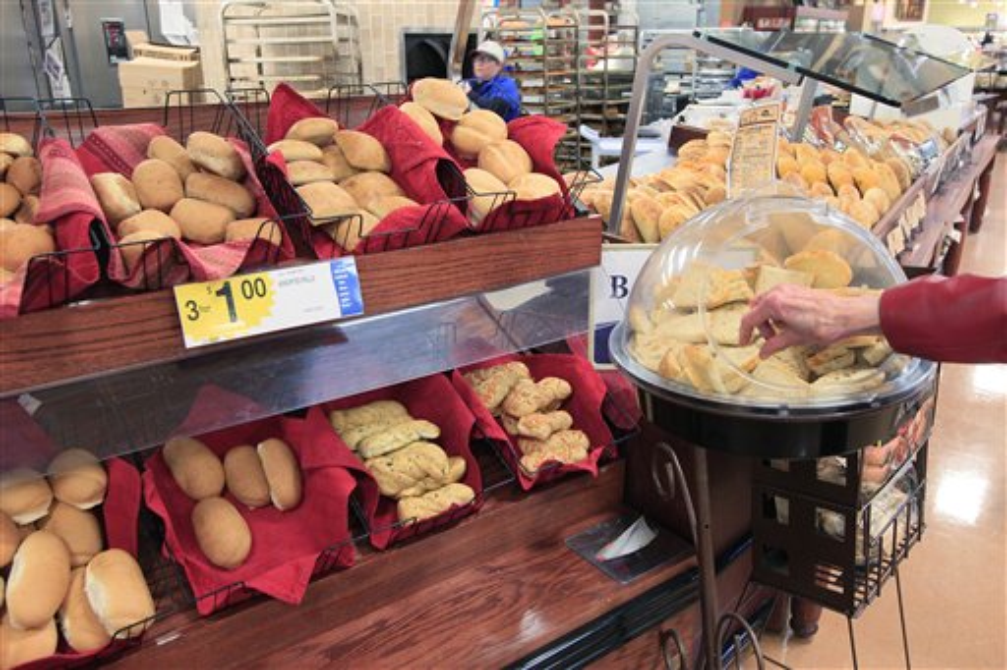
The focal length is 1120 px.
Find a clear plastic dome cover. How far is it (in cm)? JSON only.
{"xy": [722, 291], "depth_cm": 175.2}
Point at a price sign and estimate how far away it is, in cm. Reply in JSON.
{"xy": [268, 301], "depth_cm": 147.3}
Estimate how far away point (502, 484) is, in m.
1.893
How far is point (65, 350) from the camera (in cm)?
134.7
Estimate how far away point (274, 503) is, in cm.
172.4
